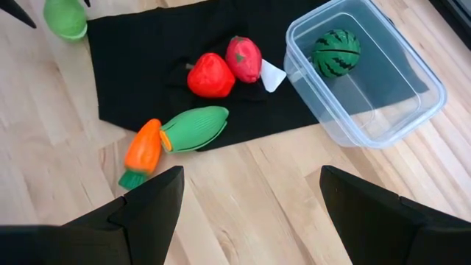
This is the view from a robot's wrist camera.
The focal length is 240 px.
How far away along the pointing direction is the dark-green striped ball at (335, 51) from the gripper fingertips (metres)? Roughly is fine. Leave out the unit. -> 0.22
